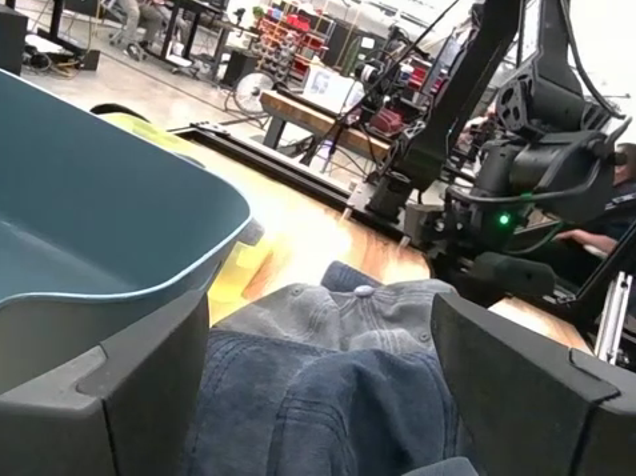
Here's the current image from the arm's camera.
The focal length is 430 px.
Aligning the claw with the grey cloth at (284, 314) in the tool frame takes 1.5 cm left and 10.9 cm down.
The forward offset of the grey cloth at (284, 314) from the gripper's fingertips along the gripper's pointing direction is 19.1 cm.
